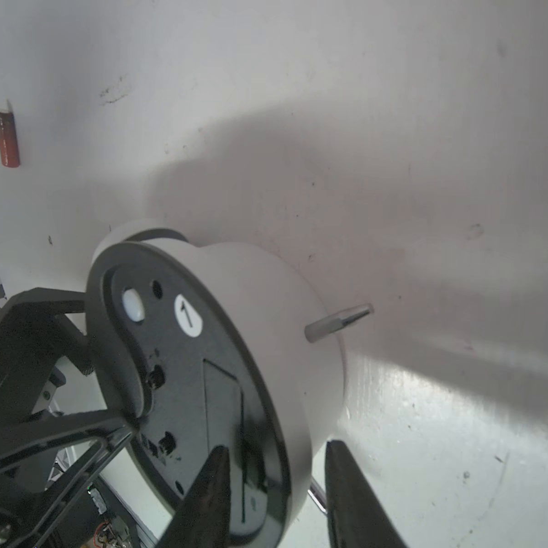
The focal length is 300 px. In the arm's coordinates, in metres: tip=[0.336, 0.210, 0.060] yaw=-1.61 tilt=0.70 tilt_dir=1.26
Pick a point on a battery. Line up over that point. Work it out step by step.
Battery: at (6, 138)
Going straight down, the gripper lands at: (258, 460)
Error right in the image ≈ -0.342 m
Error up in the image ≈ 0.118 m
Image right, in the arm's axes = (cos(yaw), sin(yaw)) = (cos(-1.61), sin(-1.61)) = (-0.039, -0.999)
Image up, in the arm's axes = (-sin(yaw), cos(yaw)) = (0.999, -0.039)
Move = error right × image right + error up × image up = -0.342 × (-0.039, -0.999) + 0.118 × (0.999, -0.039) = (0.131, 0.337) m
New position = tip + move = (0.336, 0.210) + (0.131, 0.337) = (0.467, 0.547) m
Distance to move = √(0.131² + 0.337²) = 0.362 m
Lined up before the move (within 0.02 m)? 0.362 ≥ 0.02, so no
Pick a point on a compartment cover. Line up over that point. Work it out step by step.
Compartment cover: at (223, 413)
Going straight down, the gripper lands at: (258, 460)
Error right in the image ≈ -0.012 m
Error up in the image ≈ 0.013 m
Image right, in the arm's axes = (cos(yaw), sin(yaw)) = (cos(-1.61), sin(-1.61)) = (-0.039, -0.999)
Image up, in the arm's axes = (-sin(yaw), cos(yaw)) = (0.999, -0.039)
Move = error right × image right + error up × image up = -0.012 × (-0.039, -0.999) + 0.013 × (0.999, -0.039) = (0.013, 0.011) m
New position = tip + move = (0.336, 0.210) + (0.013, 0.011) = (0.349, 0.221) m
Distance to move = √(0.013² + 0.011²) = 0.017 m
Lined up before the move (within 0.02 m)? 0.017 < 0.02, so yes
